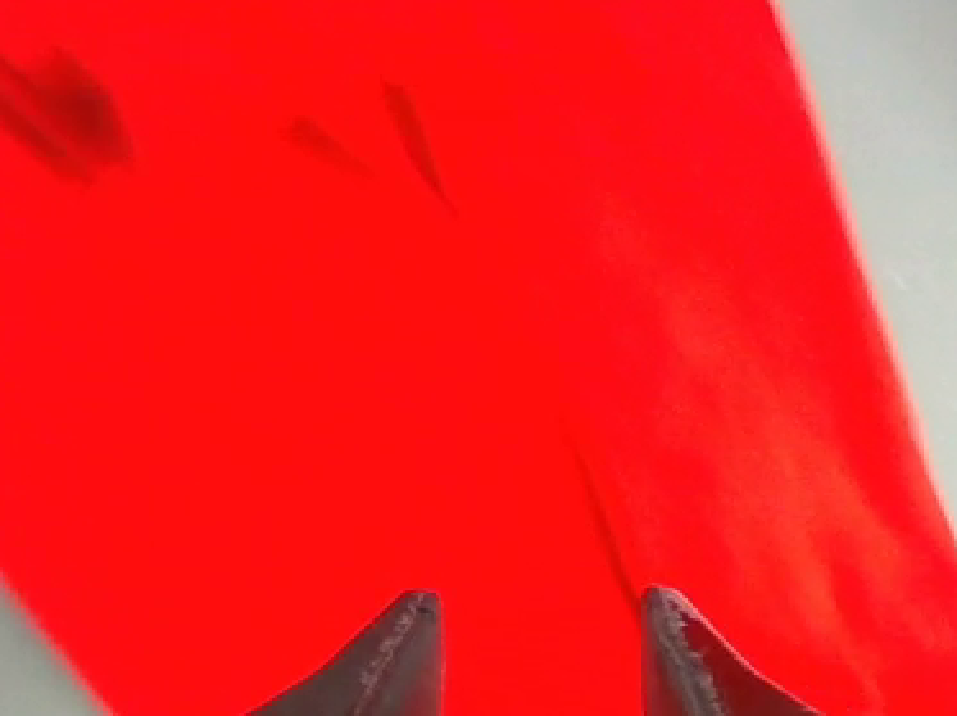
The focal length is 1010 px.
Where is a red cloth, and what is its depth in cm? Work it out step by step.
Pixel: (442, 273)
Endpoints: (30, 610), (769, 13)
Span in pixels = sqrt((769 - 30)^2 + (610 - 13)^2) = 950 px
Actual span: about 22.1 cm
Depth = focal length * actual span / span in pixels = 1010 * 22.1 / 950 = 23.5 cm
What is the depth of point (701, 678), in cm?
10.7
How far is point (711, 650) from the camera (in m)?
0.12
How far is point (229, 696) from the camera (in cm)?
21.0
